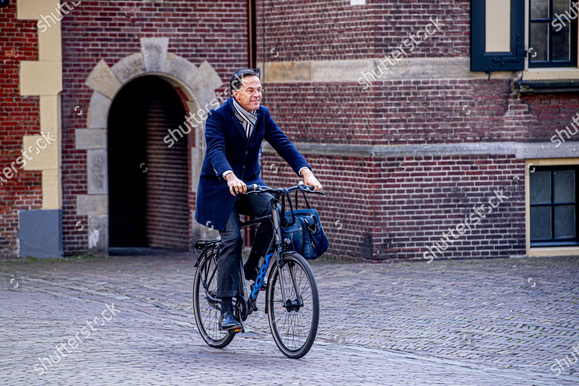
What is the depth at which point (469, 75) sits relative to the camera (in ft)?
73.5

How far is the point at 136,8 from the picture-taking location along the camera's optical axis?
2439cm

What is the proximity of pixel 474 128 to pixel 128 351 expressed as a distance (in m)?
10.8

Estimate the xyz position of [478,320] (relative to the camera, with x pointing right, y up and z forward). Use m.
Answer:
(1.75, -1.19, 15.23)

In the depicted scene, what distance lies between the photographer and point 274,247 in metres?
12.4

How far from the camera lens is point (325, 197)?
2375cm

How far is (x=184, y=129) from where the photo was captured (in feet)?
86.1

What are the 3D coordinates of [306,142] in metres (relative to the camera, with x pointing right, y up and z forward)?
(0.25, 0.74, 24.16)

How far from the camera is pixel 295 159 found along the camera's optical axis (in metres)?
13.0

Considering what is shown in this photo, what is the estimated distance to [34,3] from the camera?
2295cm

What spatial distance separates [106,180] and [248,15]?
3.41m

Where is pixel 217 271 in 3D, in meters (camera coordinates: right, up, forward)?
(-0.58, -0.63, 13.16)

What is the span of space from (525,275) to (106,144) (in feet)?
23.9

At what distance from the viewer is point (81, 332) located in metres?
14.1

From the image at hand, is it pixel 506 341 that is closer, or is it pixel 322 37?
pixel 506 341

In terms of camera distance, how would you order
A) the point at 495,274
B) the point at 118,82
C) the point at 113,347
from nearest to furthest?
the point at 113,347 → the point at 495,274 → the point at 118,82

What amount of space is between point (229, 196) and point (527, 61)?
432 inches

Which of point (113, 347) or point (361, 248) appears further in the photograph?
point (361, 248)

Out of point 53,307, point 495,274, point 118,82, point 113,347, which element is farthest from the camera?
point 118,82

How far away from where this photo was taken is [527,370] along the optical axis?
12078mm

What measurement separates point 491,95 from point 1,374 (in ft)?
41.4

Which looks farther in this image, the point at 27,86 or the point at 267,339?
the point at 27,86

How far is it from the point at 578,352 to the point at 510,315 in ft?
8.69
